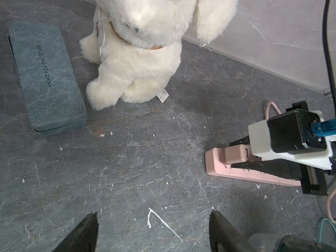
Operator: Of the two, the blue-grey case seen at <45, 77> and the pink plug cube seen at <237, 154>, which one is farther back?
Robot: the pink plug cube
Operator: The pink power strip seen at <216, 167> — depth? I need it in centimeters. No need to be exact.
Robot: 27 cm
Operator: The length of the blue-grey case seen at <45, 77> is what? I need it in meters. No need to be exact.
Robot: 0.16 m
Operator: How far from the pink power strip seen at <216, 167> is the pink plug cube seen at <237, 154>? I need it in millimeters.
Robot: 40 mm
